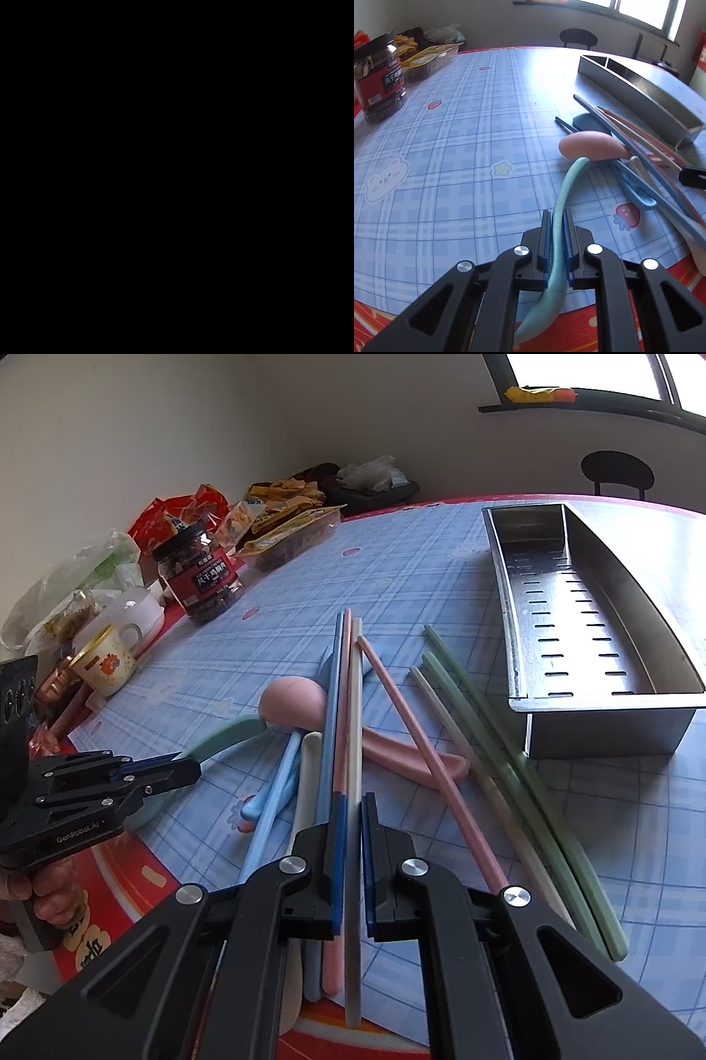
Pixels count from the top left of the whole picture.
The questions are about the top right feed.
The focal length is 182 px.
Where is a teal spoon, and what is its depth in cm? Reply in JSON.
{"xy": [570, 185], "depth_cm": 13.4}
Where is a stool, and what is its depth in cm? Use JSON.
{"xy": [578, 38], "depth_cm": 93.1}
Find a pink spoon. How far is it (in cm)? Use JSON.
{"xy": [593, 149], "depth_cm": 16.4}
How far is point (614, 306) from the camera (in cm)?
4.6
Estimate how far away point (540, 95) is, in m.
0.26
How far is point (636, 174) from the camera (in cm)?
16.4
